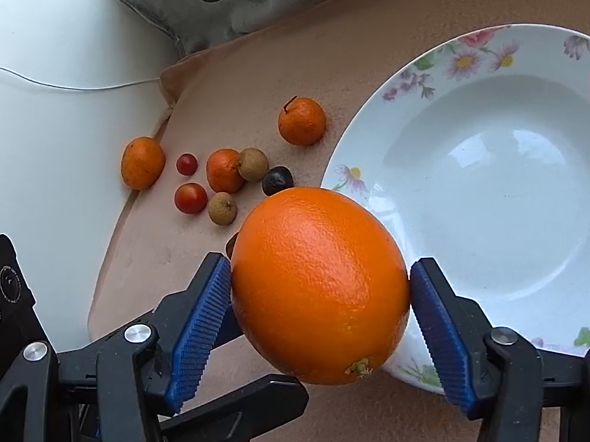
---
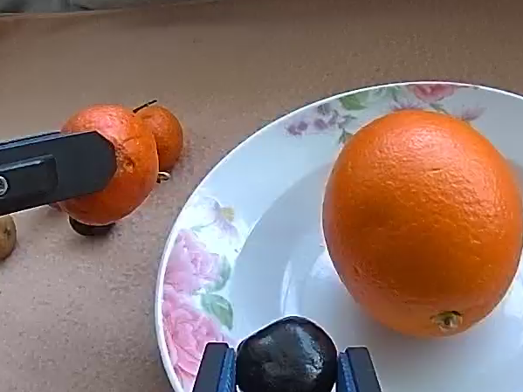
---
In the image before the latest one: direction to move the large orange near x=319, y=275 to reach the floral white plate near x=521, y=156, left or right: right
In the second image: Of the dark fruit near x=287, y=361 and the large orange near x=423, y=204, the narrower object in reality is the dark fruit.
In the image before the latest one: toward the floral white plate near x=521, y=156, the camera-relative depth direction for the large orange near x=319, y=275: farther
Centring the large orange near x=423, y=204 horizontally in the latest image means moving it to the left.
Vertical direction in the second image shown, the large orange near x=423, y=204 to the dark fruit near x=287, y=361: down.
